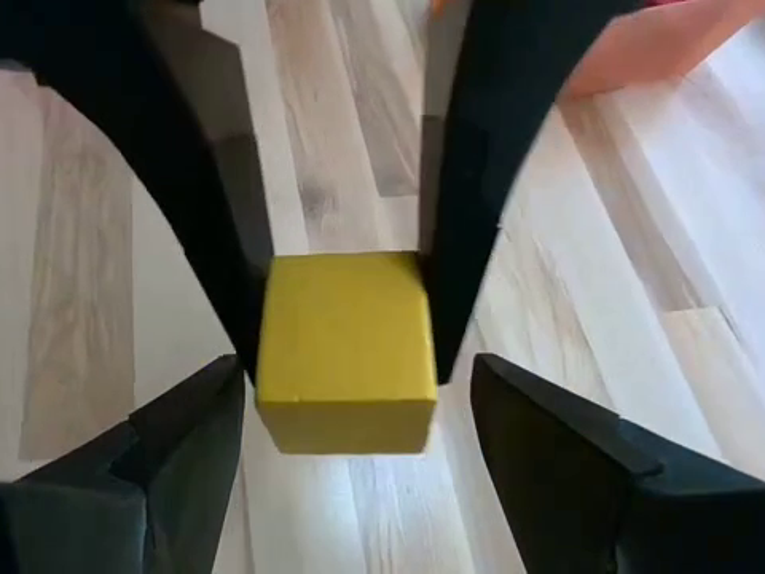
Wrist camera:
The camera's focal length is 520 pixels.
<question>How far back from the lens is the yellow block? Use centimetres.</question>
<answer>Close to 8.3 cm.</answer>
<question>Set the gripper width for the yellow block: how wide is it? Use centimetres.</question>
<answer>It's about 2.9 cm across.</answer>
